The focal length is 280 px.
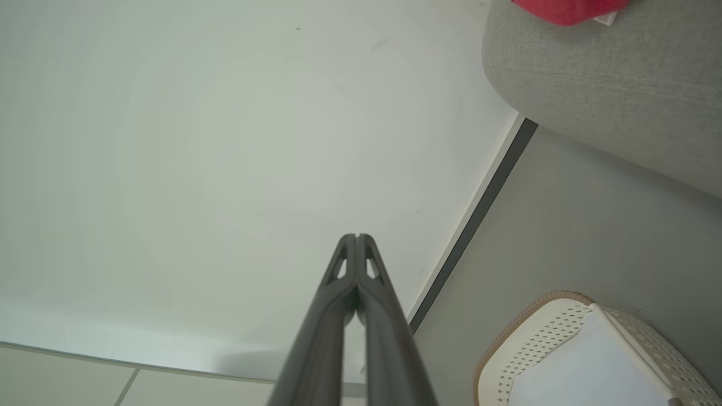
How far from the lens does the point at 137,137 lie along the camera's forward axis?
611 millimetres

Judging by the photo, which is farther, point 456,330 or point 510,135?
point 456,330

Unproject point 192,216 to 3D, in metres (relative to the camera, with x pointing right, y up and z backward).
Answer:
(-0.440, 0.023, -0.729)

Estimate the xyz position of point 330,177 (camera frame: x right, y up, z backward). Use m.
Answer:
(-0.073, 0.119, -0.700)

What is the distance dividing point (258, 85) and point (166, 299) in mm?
733

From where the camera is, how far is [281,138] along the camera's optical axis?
63.9cm

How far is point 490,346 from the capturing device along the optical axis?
49.0 centimetres

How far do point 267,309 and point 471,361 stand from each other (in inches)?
25.54

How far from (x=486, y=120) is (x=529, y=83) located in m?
0.40

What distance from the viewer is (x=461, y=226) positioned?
31.29 inches

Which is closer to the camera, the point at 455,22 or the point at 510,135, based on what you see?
the point at 455,22

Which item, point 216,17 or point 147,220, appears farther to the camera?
point 147,220

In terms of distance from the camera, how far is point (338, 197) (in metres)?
0.73

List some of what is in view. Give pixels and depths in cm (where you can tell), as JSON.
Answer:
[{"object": "clothing", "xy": [564, 8]}, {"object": "seat", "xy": [608, 79], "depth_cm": 19.3}]

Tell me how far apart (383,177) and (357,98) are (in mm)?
197

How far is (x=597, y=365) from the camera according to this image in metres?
0.39

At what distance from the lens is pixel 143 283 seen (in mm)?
834

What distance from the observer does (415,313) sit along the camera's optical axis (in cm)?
97.7
